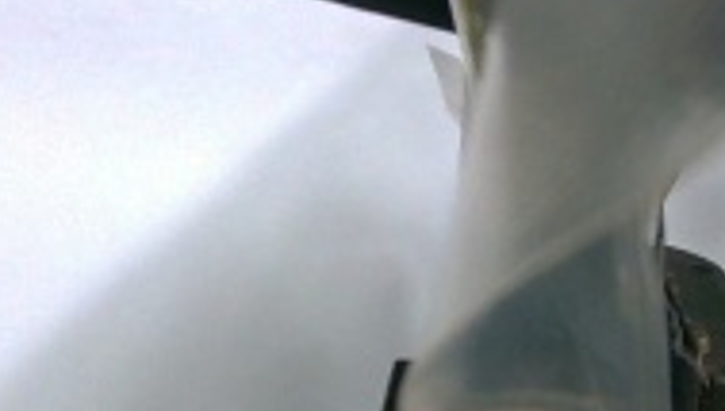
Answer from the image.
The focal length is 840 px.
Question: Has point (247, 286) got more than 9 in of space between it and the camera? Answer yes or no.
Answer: yes

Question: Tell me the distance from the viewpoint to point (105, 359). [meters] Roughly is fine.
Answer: 0.29 m

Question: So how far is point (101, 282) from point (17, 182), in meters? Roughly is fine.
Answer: 0.07 m

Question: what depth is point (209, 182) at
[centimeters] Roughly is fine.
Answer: 37 cm

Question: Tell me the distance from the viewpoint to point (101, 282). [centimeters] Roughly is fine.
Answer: 32 cm

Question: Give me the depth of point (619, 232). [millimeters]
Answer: 70 mm

